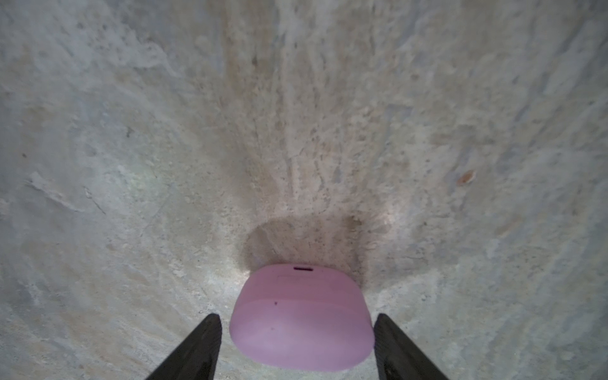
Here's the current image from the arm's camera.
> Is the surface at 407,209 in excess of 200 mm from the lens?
no
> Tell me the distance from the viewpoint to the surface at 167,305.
124 mm
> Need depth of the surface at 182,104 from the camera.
79 mm
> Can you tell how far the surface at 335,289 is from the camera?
88 mm
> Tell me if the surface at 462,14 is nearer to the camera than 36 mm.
no
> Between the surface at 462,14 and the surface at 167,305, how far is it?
175 mm
